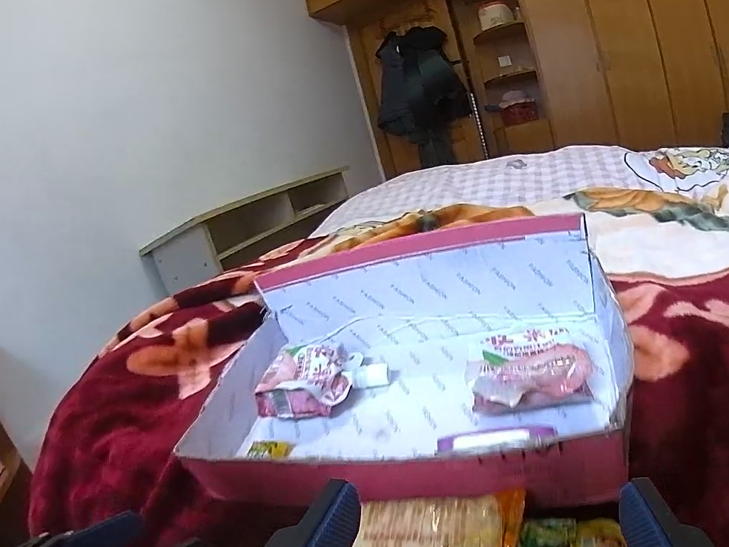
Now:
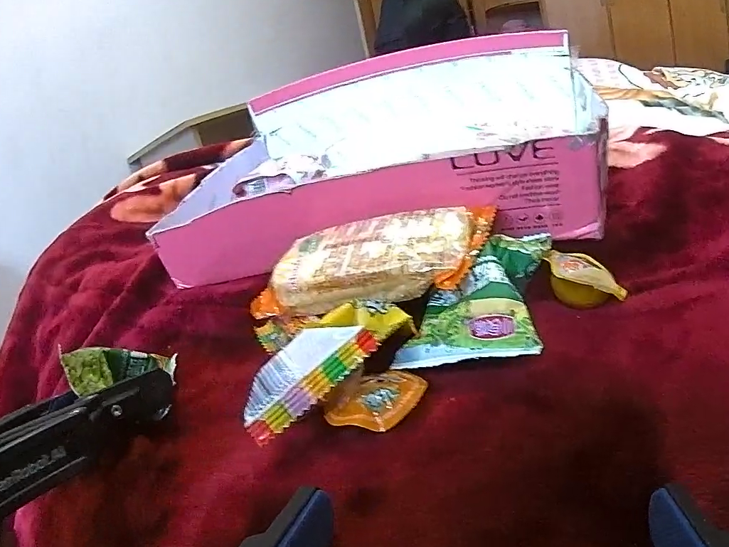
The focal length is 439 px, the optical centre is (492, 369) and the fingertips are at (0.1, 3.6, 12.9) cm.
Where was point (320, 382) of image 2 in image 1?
out of view
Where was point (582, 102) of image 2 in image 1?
[602, 298]
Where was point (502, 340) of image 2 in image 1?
out of view
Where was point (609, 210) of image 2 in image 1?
[632, 454]
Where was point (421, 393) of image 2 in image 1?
out of view
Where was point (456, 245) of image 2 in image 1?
out of view
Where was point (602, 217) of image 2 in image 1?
[625, 478]
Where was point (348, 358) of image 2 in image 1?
out of view
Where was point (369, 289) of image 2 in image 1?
out of view
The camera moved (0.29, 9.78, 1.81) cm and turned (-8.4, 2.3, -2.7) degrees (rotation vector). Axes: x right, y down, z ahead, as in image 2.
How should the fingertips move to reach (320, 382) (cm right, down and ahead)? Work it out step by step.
In image 1: out of view, so can't triangulate
Depth by eye ≈ 13.5 cm
Right of the camera ≈ -5.6 cm
Down from the camera ≈ 0.4 cm
Offset = (right, down, depth) - fingertips = (-5.6, 0.4, 13.5) - (0.1, 3.6, 12.9) = (-5.7, -3.2, 0.6) cm
Would closing now pinch that exact spot? no
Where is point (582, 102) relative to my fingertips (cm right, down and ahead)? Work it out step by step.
In image 1: (602, 298)
Lens distortion: too large to triangulate
Depth by eye ≈ 25.1 cm
Right of the camera ≈ 6.1 cm
Down from the camera ≈ -18.0 cm
Offset = (right, down, depth) - fingertips = (6.1, -18.0, 25.1) - (0.1, 3.6, 12.9) = (6.0, -21.6, 12.2) cm
Would closing now pinch that exact spot? no
